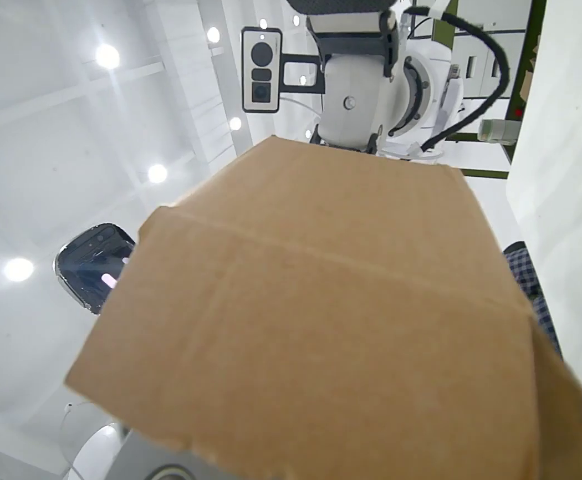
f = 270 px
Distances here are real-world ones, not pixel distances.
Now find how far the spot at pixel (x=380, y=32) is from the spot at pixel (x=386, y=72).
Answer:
About 0.03 m, straight-line.
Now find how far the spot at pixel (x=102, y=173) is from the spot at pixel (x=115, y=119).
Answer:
About 0.66 m, straight-line.
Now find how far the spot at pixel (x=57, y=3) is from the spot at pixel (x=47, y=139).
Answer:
About 1.35 m, straight-line.
